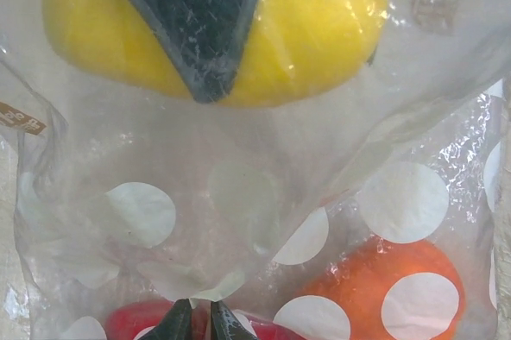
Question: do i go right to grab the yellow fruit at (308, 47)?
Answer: yes

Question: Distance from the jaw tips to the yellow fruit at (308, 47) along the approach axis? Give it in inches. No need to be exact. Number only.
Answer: 1

